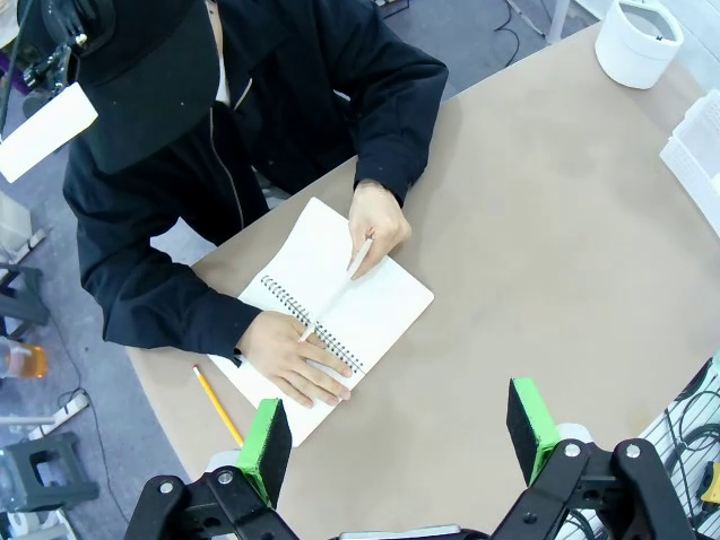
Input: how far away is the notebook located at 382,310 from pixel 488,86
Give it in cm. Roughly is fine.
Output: My estimate is 41cm.
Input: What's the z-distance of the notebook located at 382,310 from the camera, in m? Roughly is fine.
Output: Roughly 0.55m.
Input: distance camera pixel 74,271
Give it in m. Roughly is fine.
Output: The depth is 1.63m.
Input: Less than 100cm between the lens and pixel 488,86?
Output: Yes.
